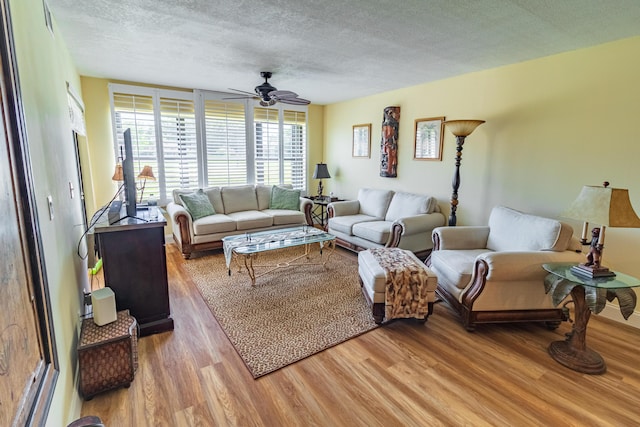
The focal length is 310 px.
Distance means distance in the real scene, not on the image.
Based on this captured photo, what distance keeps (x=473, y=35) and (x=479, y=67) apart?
1.08 metres

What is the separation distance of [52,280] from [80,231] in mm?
1502

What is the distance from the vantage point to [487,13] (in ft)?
7.30

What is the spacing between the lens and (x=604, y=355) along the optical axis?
2.34 m

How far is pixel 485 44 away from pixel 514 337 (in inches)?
99.7

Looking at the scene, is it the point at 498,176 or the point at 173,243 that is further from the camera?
the point at 173,243

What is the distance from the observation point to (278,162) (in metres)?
5.94

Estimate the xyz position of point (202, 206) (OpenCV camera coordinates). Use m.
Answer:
(-1.75, -0.10, 4.68)

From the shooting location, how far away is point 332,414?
5.85 feet

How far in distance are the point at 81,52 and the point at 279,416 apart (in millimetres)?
3833

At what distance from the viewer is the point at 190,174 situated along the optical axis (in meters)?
5.07

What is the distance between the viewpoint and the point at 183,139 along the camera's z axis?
4.92 meters

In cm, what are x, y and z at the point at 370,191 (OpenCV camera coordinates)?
(82, -36, 513)

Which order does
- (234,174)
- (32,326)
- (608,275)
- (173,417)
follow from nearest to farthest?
(32,326) → (173,417) → (608,275) → (234,174)

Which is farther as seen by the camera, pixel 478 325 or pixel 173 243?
pixel 173 243

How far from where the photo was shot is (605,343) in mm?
2490

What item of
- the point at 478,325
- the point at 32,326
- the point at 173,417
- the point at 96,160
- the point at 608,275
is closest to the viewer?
the point at 32,326

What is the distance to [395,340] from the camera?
2.50 metres

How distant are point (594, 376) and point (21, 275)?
124 inches

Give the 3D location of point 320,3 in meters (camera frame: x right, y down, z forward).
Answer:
(0.00, -1.42, 2.12)

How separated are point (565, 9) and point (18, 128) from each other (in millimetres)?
3127

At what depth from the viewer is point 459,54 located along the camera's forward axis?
309cm
